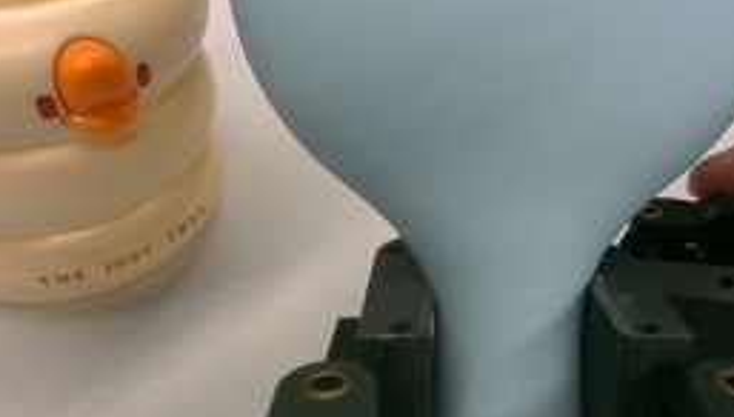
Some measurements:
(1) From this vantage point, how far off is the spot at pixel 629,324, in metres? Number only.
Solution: 0.071
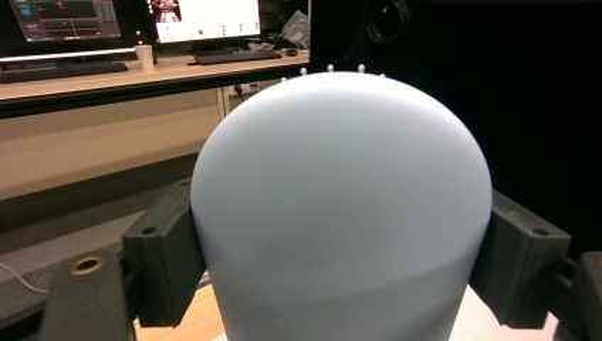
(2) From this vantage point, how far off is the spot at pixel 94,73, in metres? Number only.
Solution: 1.319
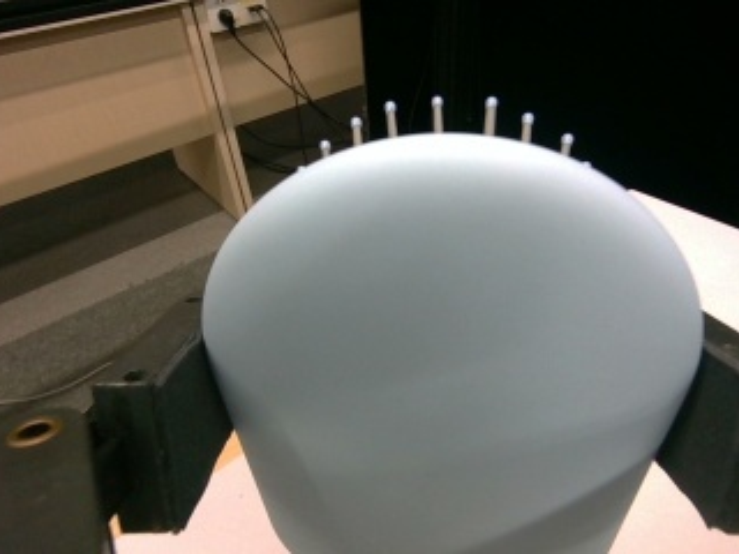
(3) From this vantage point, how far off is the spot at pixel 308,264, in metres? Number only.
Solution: 0.068
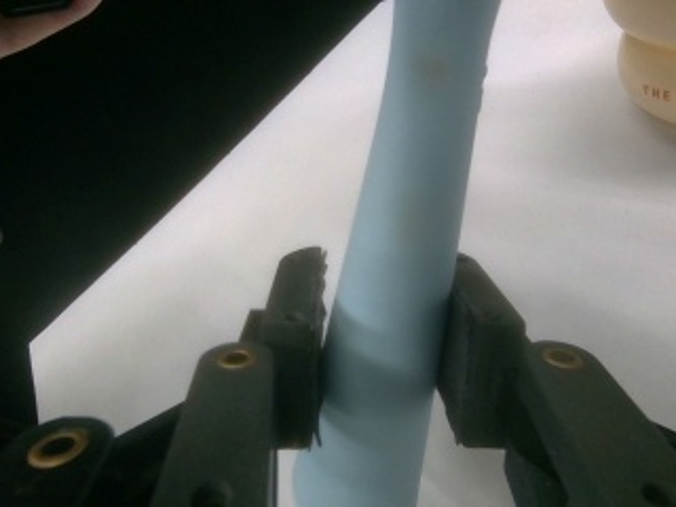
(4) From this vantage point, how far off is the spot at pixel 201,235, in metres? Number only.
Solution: 0.348
